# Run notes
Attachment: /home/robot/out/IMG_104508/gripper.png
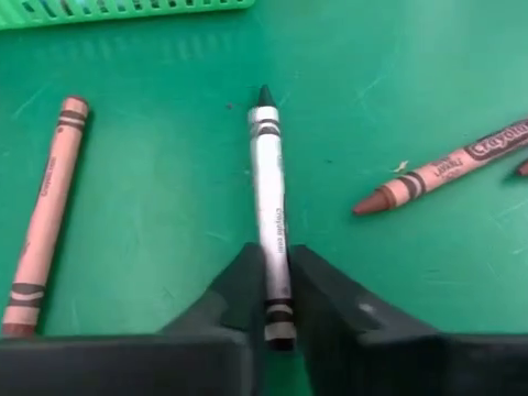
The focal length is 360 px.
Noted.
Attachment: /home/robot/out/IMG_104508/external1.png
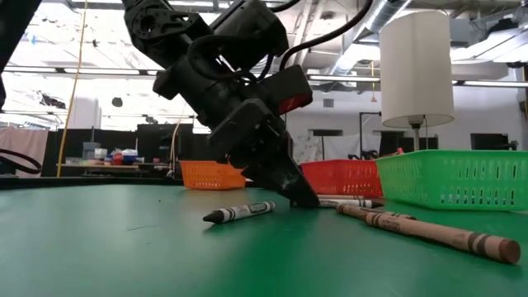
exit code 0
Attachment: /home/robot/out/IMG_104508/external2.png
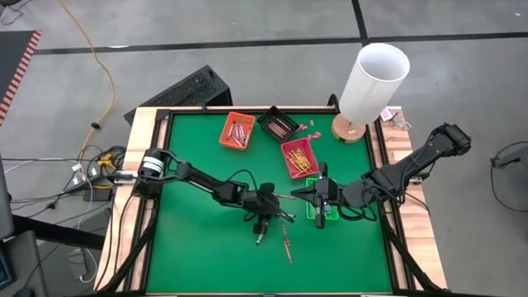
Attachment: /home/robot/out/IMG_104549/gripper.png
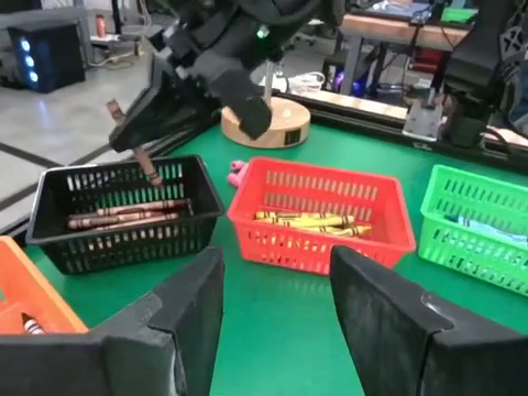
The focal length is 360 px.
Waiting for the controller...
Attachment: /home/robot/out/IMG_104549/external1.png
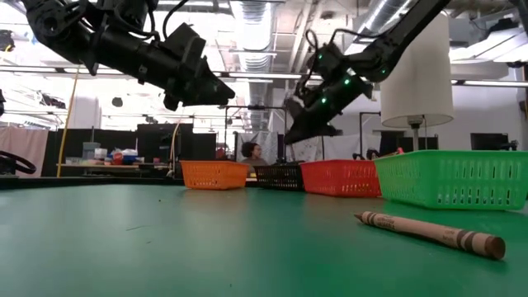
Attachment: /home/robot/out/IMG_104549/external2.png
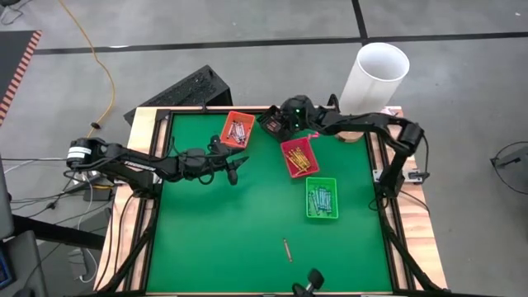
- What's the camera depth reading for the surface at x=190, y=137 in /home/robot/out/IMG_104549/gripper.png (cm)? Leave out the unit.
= 51.5
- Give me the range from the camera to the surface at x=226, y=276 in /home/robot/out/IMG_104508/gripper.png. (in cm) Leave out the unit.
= 8.2
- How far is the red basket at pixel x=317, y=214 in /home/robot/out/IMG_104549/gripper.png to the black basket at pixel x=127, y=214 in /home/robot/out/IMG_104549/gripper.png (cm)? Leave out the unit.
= 19.5
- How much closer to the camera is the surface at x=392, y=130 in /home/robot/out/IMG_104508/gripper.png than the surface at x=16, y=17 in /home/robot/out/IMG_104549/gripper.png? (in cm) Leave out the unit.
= 228.5
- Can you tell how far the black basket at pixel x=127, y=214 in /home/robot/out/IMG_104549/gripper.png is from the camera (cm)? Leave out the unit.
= 34.6
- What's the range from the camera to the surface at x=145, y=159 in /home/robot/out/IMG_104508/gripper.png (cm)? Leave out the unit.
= 12.4
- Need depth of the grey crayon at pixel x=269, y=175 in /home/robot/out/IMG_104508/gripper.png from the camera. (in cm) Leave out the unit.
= 11.5
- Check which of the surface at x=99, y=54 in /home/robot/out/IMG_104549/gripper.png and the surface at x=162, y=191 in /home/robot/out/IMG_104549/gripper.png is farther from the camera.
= surface at x=99, y=54 in /home/robot/out/IMG_104549/gripper.png
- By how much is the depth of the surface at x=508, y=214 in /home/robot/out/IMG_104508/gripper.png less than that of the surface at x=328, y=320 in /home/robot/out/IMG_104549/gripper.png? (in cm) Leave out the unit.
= 16.7
